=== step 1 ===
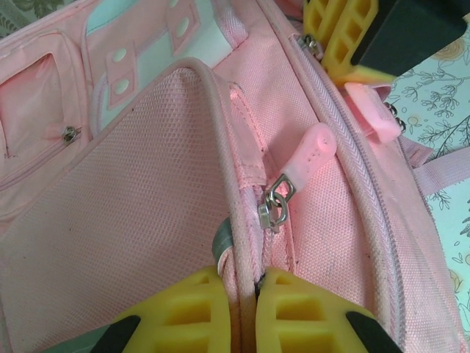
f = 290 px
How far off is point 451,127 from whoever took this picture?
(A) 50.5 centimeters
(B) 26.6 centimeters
(B) 26.6 centimeters

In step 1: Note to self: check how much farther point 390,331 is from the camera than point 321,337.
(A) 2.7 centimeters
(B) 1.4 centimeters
(A) 2.7 centimeters

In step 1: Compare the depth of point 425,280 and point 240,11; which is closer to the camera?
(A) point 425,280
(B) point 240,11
(A) point 425,280

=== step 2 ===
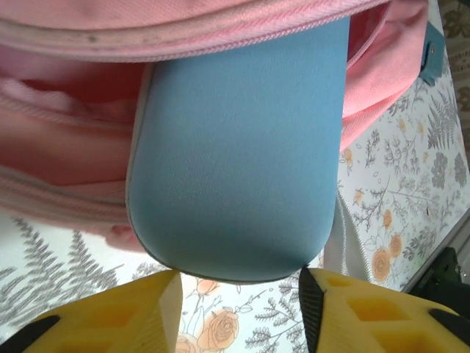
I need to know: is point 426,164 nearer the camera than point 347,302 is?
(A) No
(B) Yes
(A) No

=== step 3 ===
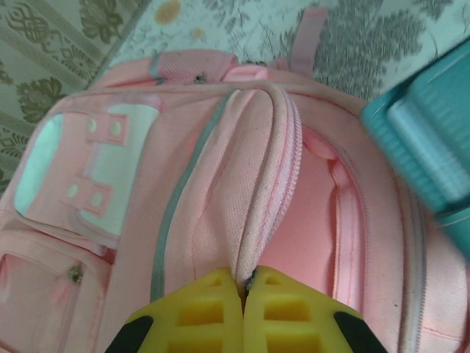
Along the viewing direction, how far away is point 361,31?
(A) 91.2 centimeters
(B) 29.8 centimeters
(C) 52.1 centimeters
(B) 29.8 centimeters

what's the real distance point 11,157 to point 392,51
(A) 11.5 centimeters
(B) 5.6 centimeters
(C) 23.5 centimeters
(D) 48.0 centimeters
(D) 48.0 centimeters

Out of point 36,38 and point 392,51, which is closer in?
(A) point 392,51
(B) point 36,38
(A) point 392,51

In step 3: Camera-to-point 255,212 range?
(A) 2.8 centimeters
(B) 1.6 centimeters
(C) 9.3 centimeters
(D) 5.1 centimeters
(C) 9.3 centimeters

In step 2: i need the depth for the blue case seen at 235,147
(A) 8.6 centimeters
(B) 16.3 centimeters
(A) 8.6 centimeters

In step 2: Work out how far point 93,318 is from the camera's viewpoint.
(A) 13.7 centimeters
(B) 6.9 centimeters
(B) 6.9 centimeters

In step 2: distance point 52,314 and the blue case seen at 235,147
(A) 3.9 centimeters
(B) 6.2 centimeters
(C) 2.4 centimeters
(B) 6.2 centimeters

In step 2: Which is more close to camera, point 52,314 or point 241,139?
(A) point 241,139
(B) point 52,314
(B) point 52,314

